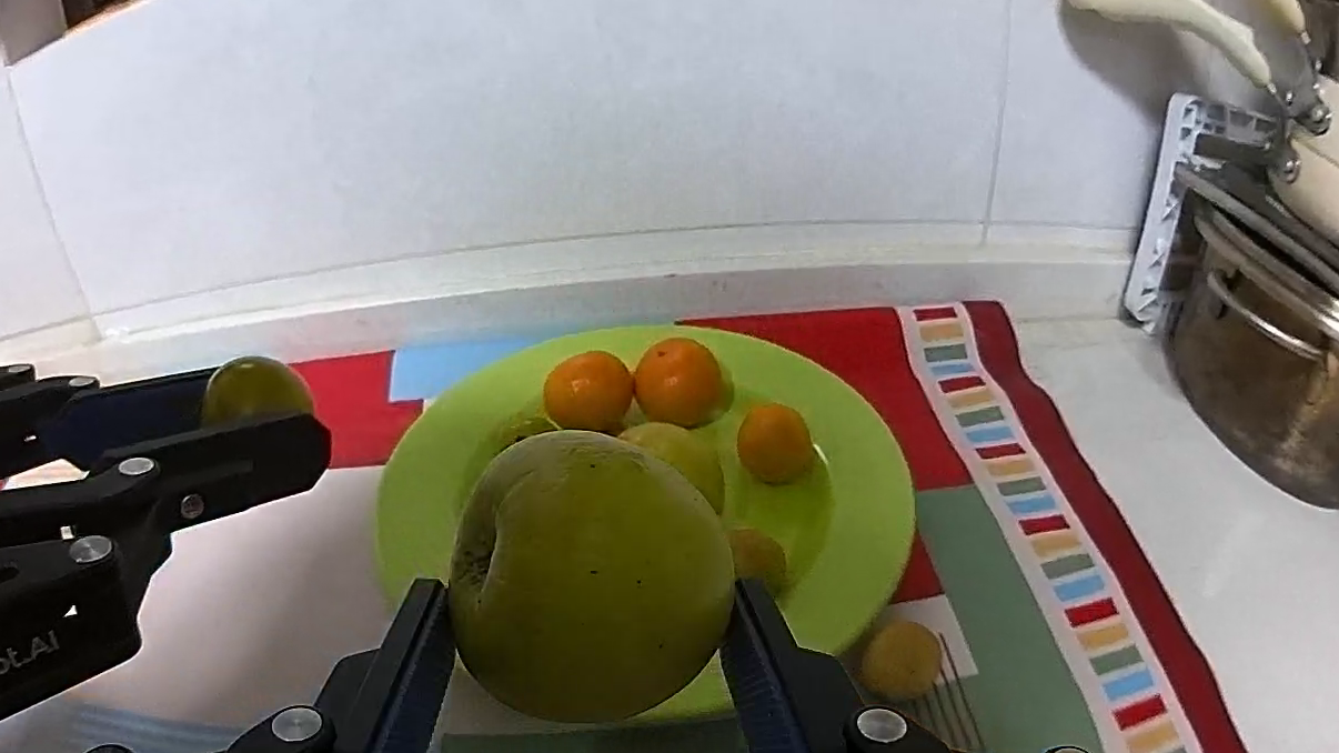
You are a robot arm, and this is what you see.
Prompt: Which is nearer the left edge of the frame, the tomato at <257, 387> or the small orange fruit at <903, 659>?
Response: the tomato

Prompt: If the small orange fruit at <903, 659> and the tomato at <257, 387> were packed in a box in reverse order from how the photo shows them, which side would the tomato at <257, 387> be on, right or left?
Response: right

